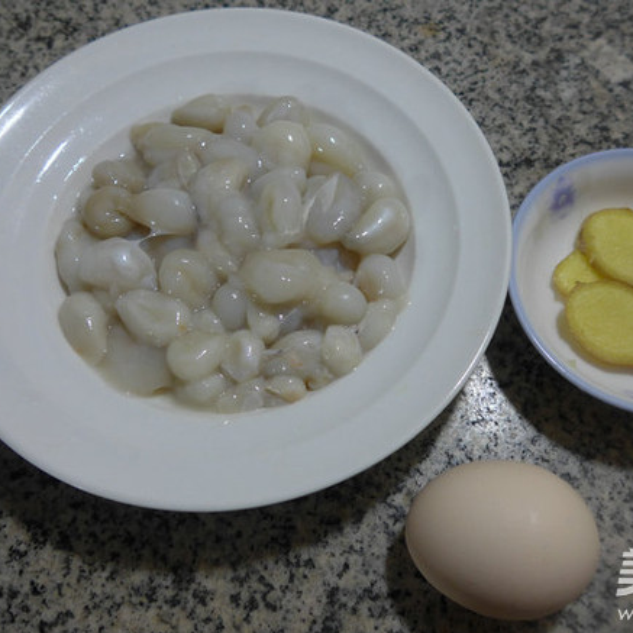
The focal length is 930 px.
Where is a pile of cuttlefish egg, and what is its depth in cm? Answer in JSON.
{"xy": [235, 255], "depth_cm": 30.1}
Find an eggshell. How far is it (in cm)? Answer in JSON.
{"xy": [503, 539], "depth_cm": 25.5}
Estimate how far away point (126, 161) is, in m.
0.32
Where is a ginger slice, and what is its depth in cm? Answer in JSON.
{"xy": [619, 326], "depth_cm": 31.0}
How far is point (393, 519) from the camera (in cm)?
29.7
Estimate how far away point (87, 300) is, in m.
0.29
